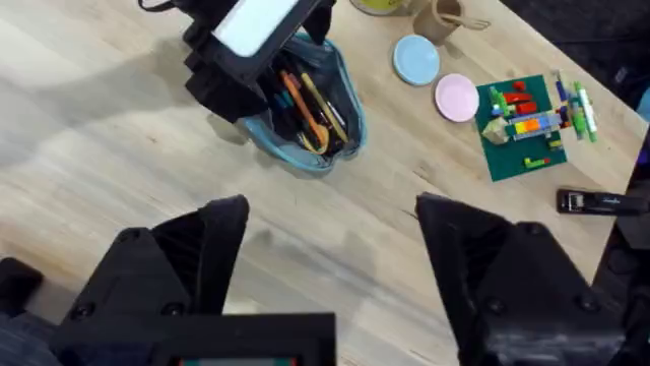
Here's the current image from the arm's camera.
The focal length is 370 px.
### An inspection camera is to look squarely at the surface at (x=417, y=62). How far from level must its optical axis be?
Roughly 86 degrees

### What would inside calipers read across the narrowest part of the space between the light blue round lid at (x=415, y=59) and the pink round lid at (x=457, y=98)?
Roughly 14 mm

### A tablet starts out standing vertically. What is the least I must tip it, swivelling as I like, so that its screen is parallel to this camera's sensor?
Roughly 74 degrees

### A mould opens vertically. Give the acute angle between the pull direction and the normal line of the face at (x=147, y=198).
Roughly 0 degrees

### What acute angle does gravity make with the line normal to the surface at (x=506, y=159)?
Roughly 2 degrees

